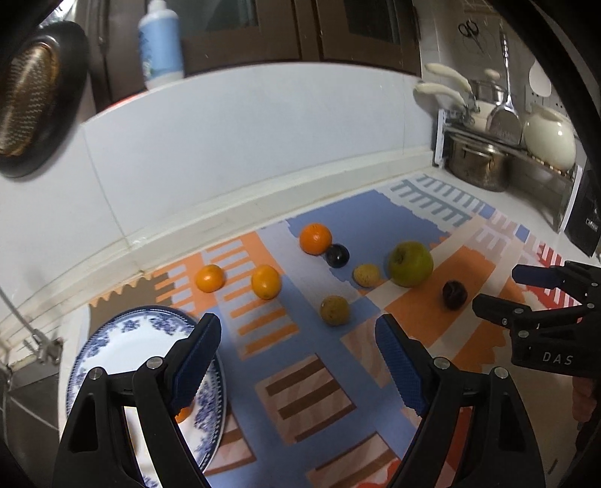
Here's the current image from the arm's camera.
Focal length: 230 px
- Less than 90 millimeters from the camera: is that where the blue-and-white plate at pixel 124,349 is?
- Nope.
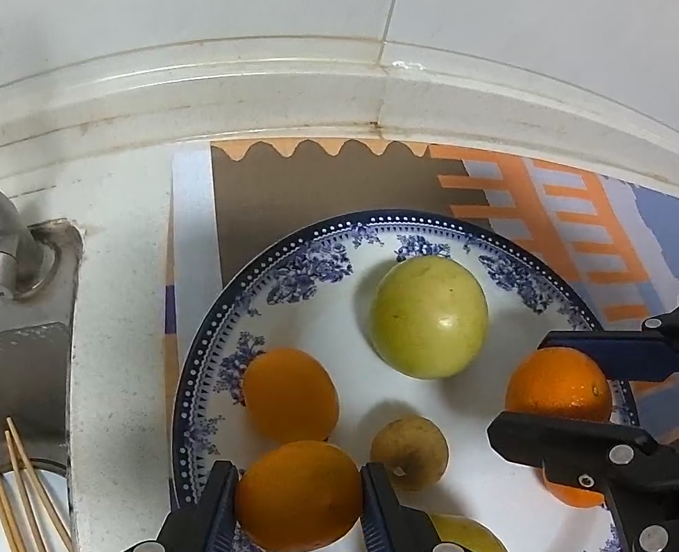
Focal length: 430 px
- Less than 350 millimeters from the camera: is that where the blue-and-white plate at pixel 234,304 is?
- Yep.
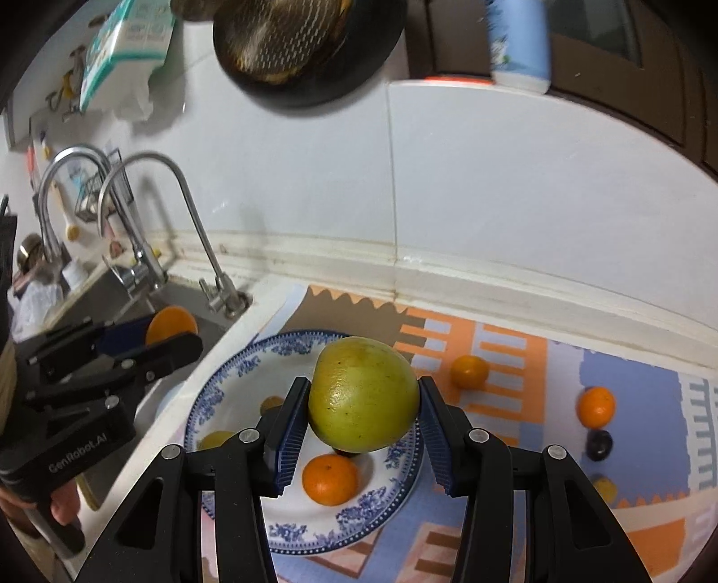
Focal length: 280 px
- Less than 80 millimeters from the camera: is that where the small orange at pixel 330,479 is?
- Nope.
